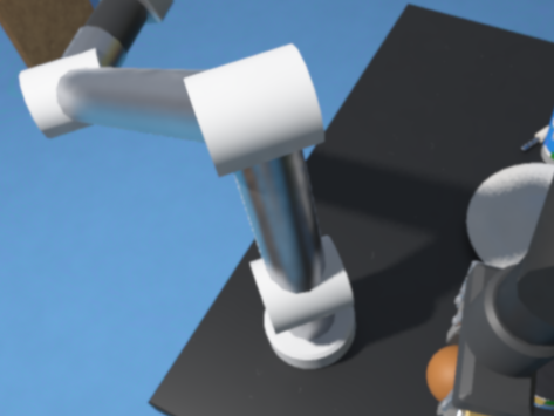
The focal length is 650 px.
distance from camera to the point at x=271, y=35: 208.2cm
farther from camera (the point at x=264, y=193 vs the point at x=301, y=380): The point at x=301, y=380
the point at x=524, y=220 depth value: 74.8cm
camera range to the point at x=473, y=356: 35.1cm
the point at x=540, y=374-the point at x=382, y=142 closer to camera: The point at x=540, y=374
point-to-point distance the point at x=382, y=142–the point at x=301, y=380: 33.3cm
